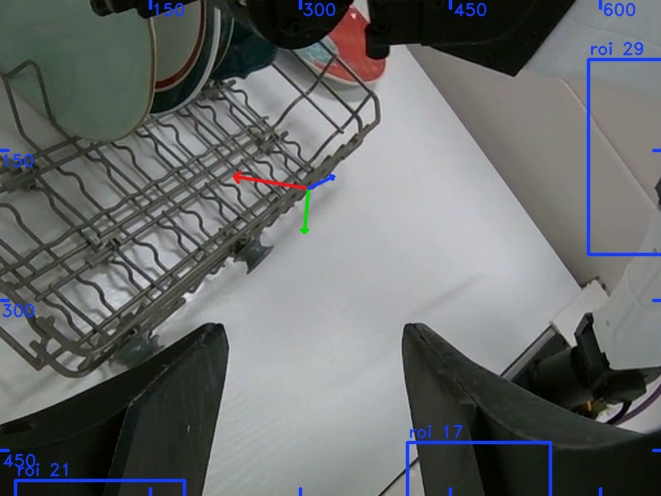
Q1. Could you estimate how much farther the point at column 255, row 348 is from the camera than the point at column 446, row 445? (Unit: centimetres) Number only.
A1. 33.8

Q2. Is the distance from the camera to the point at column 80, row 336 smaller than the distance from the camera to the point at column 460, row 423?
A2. no

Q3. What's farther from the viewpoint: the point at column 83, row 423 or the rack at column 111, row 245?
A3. rack at column 111, row 245

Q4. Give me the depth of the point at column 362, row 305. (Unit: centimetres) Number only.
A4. 52.3

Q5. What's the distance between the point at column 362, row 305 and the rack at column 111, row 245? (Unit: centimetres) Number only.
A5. 25.1

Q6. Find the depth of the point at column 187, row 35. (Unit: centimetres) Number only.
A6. 39.6

